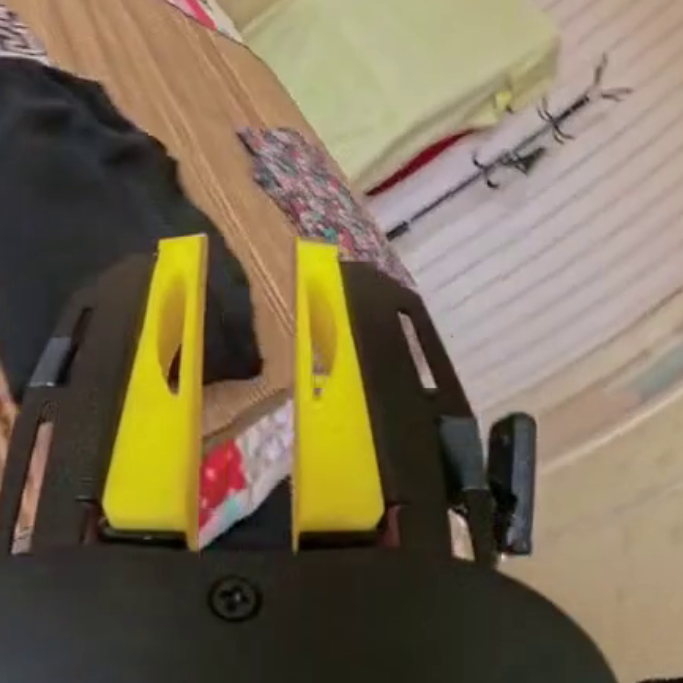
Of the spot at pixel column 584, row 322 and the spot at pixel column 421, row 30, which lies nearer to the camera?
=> The spot at pixel column 421, row 30.
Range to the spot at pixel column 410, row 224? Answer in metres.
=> 2.26 metres.
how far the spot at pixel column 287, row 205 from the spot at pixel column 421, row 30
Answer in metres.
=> 1.60 metres.
